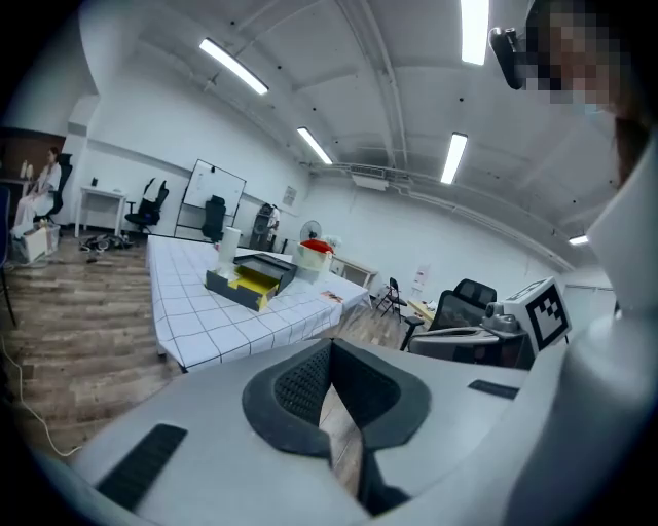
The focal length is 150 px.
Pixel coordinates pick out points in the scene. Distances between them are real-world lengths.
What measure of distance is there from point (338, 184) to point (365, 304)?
445.7cm

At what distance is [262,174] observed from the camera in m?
3.522

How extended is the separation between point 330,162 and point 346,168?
1.773 feet

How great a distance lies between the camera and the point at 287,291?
2.049 feet

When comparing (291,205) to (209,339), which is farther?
(291,205)

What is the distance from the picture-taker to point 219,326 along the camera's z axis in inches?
11.11

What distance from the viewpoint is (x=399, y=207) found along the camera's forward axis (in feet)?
12.486

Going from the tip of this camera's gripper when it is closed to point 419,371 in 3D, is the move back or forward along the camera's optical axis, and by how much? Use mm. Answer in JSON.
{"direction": "back", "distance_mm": 54}

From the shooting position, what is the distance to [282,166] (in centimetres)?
392.3

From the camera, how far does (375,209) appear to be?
4078mm

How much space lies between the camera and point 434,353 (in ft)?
0.457

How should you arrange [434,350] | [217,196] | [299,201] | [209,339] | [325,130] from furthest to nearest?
[299,201] → [325,130] → [217,196] → [209,339] → [434,350]

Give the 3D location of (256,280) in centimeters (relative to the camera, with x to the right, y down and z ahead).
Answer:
(-28.3, 7.1, 56.4)

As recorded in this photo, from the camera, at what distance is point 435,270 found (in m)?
3.296

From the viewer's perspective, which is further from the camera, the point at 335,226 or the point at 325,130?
the point at 335,226

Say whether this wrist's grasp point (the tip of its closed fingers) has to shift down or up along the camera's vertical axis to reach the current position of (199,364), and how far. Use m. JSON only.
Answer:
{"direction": "down", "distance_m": 0.113}

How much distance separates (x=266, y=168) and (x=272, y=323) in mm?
4391

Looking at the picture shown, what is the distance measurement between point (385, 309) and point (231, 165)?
15.785 ft

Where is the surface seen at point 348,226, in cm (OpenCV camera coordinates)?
(51.3, -103.5, 436.7)

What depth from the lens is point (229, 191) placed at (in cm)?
292.9

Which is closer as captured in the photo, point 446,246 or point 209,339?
point 209,339

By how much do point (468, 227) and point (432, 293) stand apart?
1.871m

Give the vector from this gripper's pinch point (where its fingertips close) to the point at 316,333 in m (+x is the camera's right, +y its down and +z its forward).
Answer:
(-0.060, 0.212, 0.439)

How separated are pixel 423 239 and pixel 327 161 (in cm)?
300.8

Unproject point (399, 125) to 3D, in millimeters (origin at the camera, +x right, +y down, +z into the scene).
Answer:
(1279, -2532, 2176)

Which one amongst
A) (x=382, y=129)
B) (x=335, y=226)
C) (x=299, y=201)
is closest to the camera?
(x=382, y=129)

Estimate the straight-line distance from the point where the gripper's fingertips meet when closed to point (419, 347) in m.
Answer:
0.116
